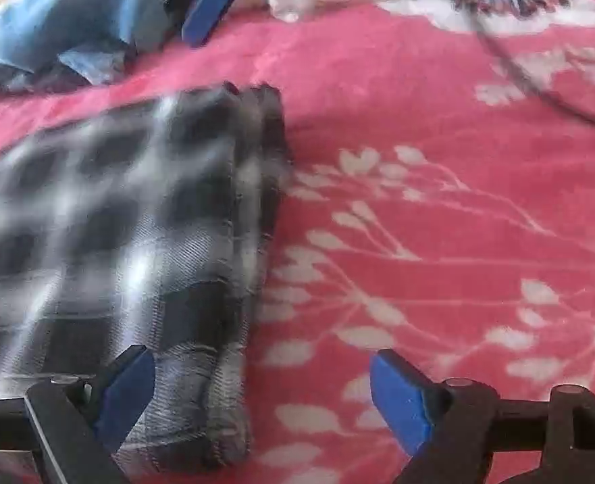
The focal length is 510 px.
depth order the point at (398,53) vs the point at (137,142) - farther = point at (398,53)
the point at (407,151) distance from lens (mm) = 258
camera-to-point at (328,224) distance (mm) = 231
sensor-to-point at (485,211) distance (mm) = 216
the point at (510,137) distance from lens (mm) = 251
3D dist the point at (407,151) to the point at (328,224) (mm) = 65
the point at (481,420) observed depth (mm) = 84
